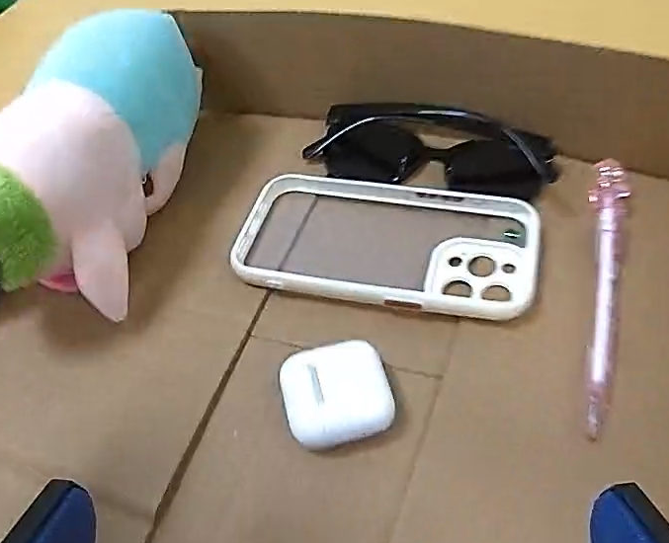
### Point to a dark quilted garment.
can't see any dark quilted garment

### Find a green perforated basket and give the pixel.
not visible

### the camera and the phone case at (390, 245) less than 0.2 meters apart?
no

